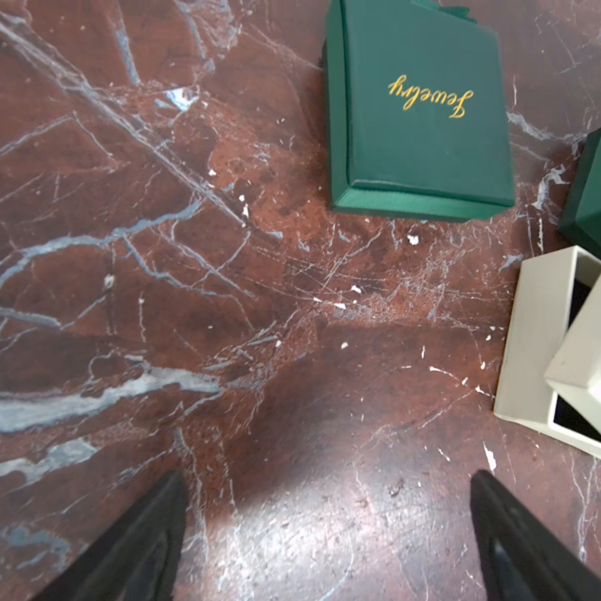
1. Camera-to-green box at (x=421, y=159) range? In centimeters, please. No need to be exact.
about 14 centimetres
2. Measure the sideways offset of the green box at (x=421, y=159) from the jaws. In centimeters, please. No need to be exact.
right 4 centimetres
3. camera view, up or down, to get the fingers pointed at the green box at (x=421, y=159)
up
